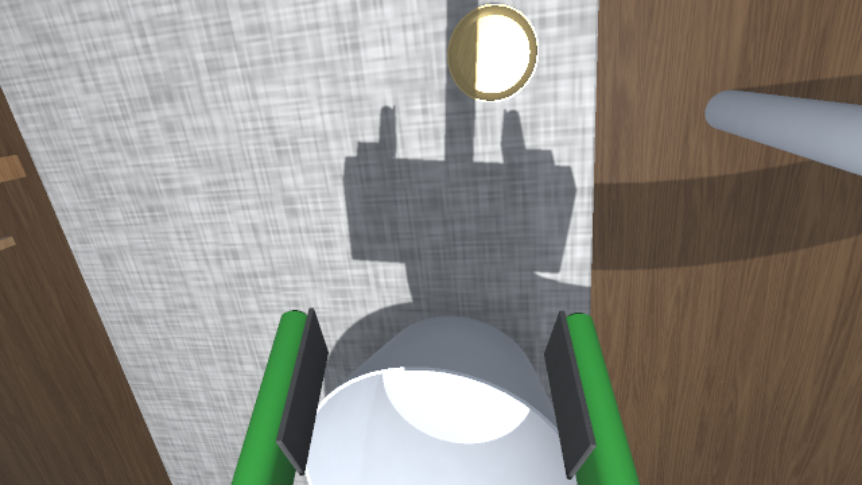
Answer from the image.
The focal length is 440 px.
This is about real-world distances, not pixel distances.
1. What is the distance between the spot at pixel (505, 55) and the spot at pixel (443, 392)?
About 372 mm
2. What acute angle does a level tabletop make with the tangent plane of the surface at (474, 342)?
About 75 deg
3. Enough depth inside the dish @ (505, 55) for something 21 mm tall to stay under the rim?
No
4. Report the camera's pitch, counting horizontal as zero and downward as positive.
About 66 deg
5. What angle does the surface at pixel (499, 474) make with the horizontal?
About 75 deg
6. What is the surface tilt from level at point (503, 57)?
About 0 deg
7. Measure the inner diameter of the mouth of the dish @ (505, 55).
About 74 mm
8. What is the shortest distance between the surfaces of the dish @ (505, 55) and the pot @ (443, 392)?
About 215 mm
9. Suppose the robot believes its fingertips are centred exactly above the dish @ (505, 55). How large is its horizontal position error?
About 79 mm
